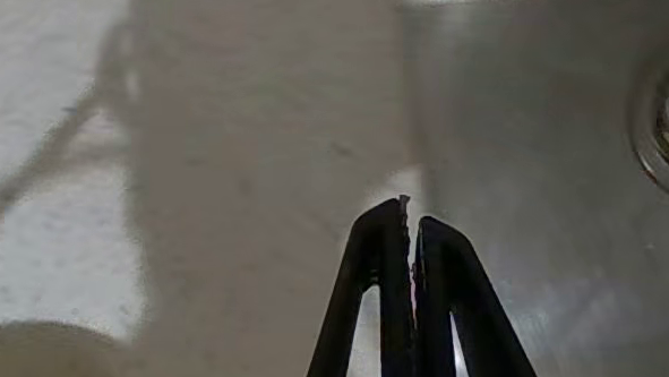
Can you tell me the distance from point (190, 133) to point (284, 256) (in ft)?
0.189

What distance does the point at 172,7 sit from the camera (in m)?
0.277

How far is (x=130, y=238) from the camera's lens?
0.895 ft

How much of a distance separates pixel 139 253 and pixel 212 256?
0.027 m

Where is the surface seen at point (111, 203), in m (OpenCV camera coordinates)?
(-0.082, 0.006, 0.273)

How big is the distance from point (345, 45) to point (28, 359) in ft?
0.544

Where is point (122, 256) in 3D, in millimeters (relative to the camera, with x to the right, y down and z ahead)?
(-78, 26, 272)

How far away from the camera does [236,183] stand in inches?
10.92

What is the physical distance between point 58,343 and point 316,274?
99 millimetres

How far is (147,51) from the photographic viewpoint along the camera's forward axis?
27.6cm

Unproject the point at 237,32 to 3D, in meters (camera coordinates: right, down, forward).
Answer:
(-0.036, -0.057, 0.280)

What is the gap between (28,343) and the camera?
267mm

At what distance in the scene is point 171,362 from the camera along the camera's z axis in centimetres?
27.2

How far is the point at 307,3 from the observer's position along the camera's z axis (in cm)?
28.3

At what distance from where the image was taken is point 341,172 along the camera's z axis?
281 mm

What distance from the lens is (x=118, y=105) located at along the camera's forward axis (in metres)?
0.274

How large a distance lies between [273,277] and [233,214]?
0.028 meters
